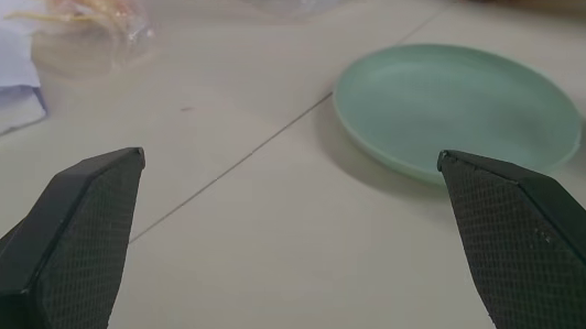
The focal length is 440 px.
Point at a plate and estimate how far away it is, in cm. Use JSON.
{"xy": [457, 99], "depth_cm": 39.2}
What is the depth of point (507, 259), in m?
0.076
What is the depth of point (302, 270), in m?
0.269
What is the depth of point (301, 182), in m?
0.330
